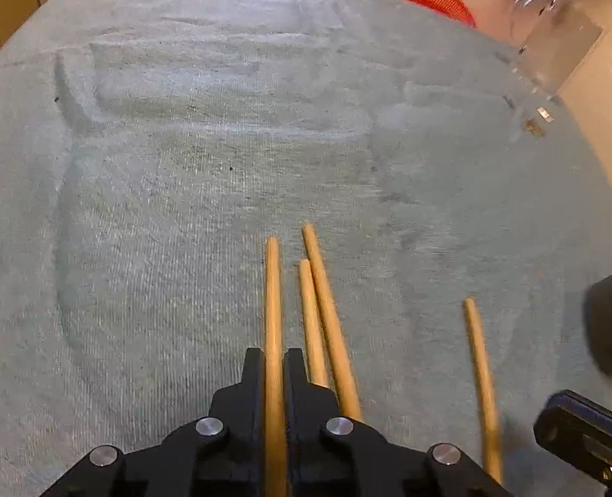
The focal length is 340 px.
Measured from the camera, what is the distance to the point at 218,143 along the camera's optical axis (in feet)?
0.56

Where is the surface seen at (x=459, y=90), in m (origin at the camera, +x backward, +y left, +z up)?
(-0.270, -0.144, 0.146)

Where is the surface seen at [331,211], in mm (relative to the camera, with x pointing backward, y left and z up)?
(-167, -13, 18)

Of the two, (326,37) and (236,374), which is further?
(326,37)

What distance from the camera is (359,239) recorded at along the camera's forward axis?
0.16 metres

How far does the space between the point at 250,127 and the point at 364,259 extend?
0.10m

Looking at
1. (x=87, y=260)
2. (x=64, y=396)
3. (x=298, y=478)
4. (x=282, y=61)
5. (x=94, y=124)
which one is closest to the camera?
(x=298, y=478)

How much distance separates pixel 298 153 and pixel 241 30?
0.471 ft

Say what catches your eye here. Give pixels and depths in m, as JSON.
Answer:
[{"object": "teal cloth", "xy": [165, 177], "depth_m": 0.153}]

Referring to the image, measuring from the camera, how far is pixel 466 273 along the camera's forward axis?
173mm

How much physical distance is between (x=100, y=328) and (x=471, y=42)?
499 mm

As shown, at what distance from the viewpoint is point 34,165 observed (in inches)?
5.40

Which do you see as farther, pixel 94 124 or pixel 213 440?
pixel 94 124

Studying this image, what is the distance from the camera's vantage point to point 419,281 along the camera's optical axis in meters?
0.16

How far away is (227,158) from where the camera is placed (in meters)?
0.17

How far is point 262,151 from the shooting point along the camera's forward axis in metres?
0.17

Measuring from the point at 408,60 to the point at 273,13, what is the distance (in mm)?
130

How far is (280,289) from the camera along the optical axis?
140 millimetres
